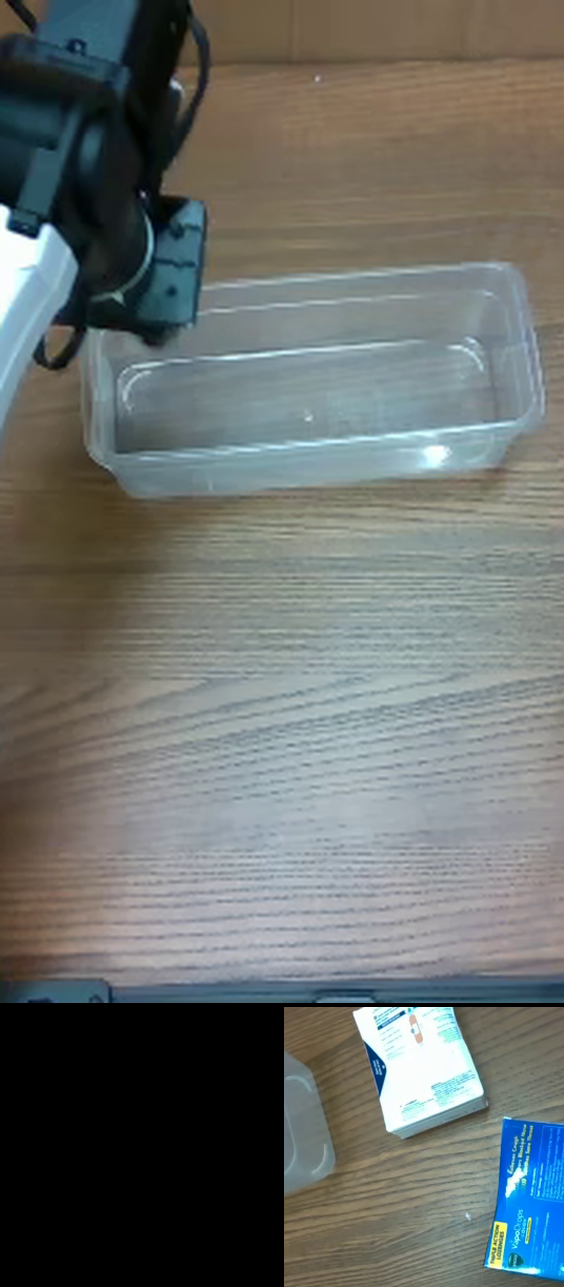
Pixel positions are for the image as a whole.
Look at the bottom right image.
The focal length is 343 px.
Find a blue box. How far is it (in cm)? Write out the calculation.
Location: (556, 1199)
Edges: (541, 1278), (562, 1124)
Size in pixels = sqrt((562 - 541)^2 + (1278 - 1124)^2) = 155 px
Real size ≈ 11.0 cm
Depth = focal length * real size / size in pixels = 343 * 11.0 / 155 = 24.3 cm
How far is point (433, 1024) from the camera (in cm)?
25.8
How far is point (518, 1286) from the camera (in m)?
0.272
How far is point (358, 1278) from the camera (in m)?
0.303
